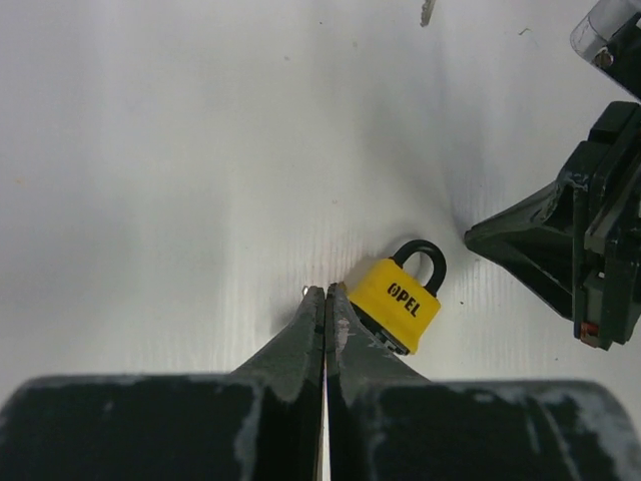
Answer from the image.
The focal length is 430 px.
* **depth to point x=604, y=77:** 31cm
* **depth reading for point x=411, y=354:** 27cm
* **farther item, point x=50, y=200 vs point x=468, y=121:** point x=468, y=121
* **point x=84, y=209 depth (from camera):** 22cm
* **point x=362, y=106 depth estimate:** 26cm
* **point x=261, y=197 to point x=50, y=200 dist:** 11cm
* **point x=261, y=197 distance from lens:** 25cm
